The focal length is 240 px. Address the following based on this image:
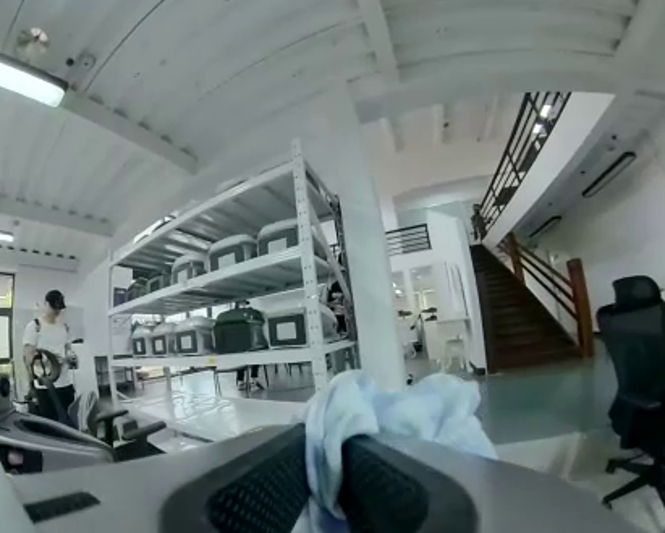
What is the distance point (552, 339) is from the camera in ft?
8.895

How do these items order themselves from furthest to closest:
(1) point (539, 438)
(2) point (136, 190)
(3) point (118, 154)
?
1. (2) point (136, 190)
2. (3) point (118, 154)
3. (1) point (539, 438)

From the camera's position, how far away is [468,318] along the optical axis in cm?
308.6

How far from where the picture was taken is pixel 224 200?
131.7 cm

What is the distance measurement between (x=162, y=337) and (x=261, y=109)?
1987 millimetres

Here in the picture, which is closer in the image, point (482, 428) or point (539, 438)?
point (539, 438)

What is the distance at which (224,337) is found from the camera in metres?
1.283

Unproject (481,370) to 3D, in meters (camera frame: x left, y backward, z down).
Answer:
(-1.952, -2.711, 1.276)

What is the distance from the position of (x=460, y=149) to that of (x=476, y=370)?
615.2 centimetres

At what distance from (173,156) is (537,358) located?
4731mm

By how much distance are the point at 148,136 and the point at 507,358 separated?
465.3cm

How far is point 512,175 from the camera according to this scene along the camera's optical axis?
4.651 metres

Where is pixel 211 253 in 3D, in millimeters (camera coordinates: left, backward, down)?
(735, -1411, -95)

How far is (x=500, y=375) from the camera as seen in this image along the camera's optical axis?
244.5 centimetres

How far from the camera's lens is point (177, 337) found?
1433 mm

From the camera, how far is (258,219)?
161.3 centimetres

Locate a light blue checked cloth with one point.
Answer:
[393, 407]
